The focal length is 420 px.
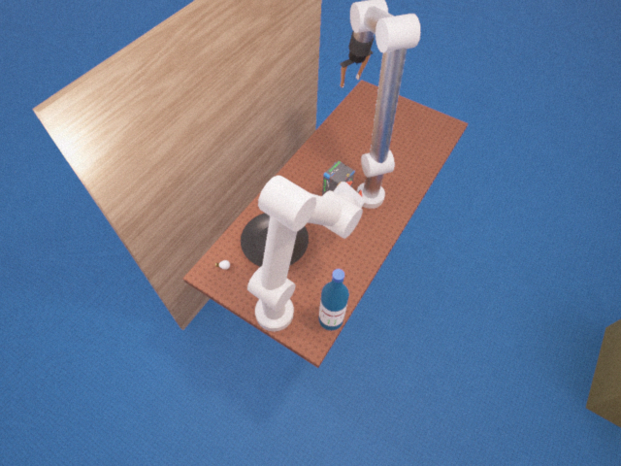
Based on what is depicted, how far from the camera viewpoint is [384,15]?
109.9cm

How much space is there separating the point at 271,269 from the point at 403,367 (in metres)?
1.265

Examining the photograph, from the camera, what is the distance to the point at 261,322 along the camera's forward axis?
4.124 ft

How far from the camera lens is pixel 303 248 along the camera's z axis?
1419mm

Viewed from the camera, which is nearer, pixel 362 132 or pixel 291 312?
pixel 291 312

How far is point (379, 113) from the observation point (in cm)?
122.5

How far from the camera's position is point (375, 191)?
4.881ft

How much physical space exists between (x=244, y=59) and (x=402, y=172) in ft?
2.361

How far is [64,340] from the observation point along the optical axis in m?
2.076

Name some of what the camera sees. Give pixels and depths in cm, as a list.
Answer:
- bottle (334,302): 111.8 cm

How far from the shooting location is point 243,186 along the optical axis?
194.6 centimetres

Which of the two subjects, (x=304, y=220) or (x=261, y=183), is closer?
(x=304, y=220)

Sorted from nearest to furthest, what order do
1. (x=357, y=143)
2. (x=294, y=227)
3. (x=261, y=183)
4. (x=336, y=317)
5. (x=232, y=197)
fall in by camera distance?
1. (x=294, y=227)
2. (x=336, y=317)
3. (x=357, y=143)
4. (x=232, y=197)
5. (x=261, y=183)

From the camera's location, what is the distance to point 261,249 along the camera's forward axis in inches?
56.28

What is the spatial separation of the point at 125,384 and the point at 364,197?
1425 millimetres

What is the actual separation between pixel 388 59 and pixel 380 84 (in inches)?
3.21

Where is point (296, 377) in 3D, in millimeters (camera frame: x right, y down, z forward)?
(-67, 688, 2005)

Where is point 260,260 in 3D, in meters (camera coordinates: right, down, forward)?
(-0.166, 0.092, 1.395)
